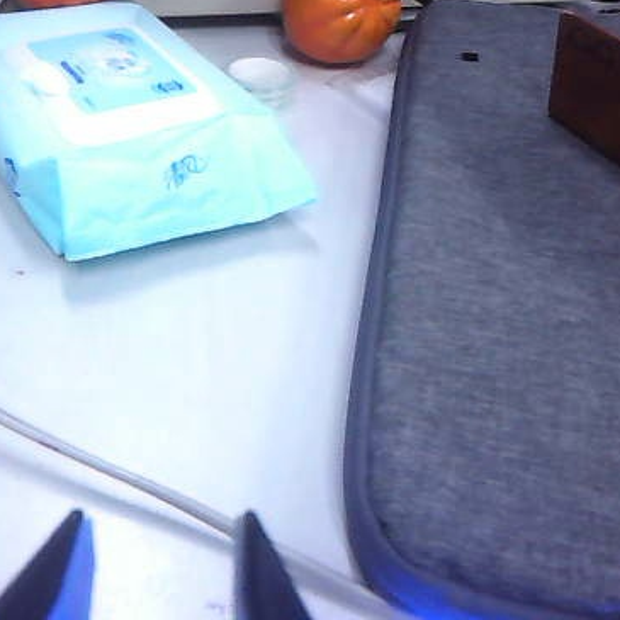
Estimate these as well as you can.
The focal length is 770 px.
Looking at this image, if the gripper moves 10cm forward, will the fingertips stop short of the sleeve at x=564, y=316? True or false?
True
Name the horizontal side of the gripper, as seen in the picture, where the sleeve at x=564, y=316 is.
Right
